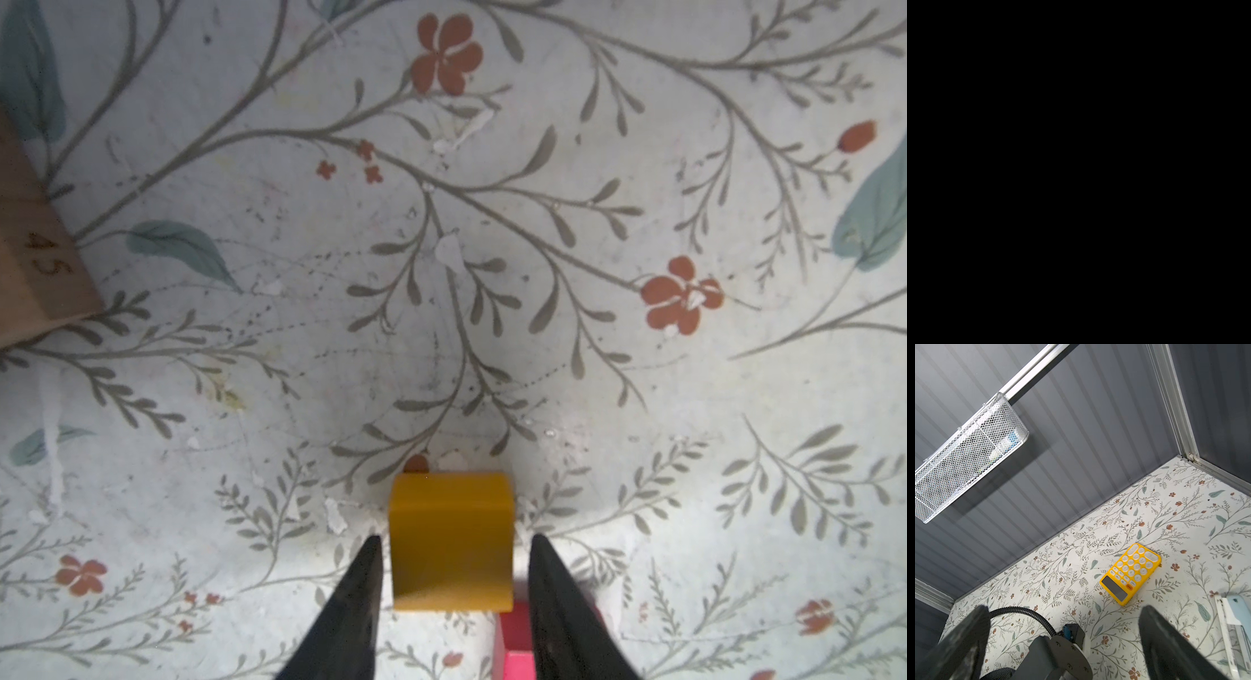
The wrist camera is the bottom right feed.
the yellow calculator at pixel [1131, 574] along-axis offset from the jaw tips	10.4 in
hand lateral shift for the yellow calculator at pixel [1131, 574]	6.3 in right
